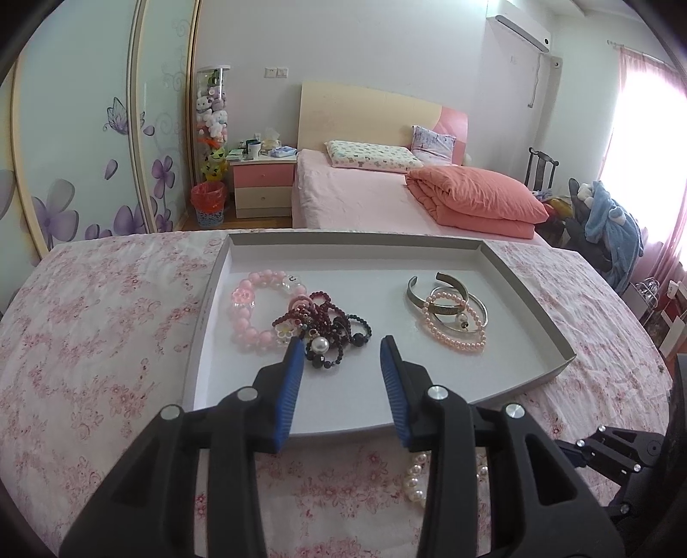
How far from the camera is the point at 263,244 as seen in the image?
27.6cm

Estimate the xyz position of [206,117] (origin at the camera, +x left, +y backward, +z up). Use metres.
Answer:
(0.963, -1.425, 1.151)

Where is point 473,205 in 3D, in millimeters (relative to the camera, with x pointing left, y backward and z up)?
(-591, -1050, 337)

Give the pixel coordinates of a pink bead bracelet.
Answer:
(247, 309)

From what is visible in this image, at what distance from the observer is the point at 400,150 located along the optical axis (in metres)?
1.867

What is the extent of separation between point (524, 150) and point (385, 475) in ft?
10.950

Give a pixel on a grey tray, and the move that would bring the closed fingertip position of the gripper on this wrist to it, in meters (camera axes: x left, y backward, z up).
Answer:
[526,292], offset (-0.213, -0.120, 0.021)

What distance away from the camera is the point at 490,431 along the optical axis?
6.2cm

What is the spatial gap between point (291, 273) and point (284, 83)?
2002 millimetres

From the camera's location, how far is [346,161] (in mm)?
1584

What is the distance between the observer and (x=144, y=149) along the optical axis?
100.2 centimetres

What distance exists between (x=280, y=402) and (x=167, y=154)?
1.873 metres

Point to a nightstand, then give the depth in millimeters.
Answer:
[262, 183], 1721 millimeters

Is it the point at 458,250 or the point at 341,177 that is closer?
the point at 458,250

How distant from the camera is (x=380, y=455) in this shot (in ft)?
0.470

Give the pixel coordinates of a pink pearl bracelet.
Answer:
(455,316)

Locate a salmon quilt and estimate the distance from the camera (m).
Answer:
(477, 202), 1.048 m

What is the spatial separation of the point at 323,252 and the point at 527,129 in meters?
3.193

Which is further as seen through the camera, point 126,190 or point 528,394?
point 126,190

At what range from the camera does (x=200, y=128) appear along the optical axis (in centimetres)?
148.0

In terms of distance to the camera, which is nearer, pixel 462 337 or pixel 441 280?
pixel 462 337

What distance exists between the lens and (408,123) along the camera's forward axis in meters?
1.860
